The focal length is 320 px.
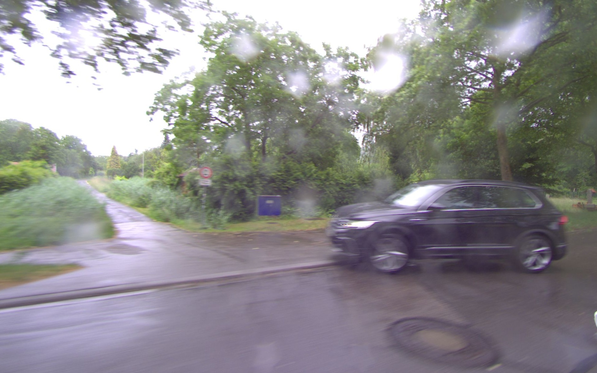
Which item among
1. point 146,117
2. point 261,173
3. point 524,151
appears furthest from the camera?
point 524,151

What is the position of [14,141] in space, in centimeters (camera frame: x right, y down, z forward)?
(-6712, -1022, 7583)

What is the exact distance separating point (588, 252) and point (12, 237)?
57.5 ft

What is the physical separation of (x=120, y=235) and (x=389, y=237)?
12.3 m

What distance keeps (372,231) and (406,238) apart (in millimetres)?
651

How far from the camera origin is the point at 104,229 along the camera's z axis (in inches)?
547

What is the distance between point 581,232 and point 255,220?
44.9 ft

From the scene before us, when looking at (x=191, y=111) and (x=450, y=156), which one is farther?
(x=450, y=156)

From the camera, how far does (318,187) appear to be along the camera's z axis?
21.7 metres

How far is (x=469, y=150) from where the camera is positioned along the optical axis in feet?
103

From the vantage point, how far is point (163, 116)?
963 inches

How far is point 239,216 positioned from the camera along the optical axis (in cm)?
1889

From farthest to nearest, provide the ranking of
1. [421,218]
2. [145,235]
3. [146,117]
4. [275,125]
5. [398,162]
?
[398,162] > [146,117] > [275,125] > [145,235] > [421,218]

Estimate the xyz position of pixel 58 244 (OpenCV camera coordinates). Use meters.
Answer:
(-8.80, 2.03, 11.73)

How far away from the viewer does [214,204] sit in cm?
1988

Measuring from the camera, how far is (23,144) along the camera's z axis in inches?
3024

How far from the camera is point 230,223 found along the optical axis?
17676mm

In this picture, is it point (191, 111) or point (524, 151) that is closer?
point (191, 111)

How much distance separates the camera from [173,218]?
1847 centimetres

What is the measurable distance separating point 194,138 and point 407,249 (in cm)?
1600

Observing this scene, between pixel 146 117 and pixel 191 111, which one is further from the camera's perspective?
pixel 146 117

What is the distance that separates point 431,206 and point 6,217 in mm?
16614

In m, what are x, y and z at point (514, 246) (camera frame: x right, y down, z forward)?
(3.91, 1.04, 5.73)
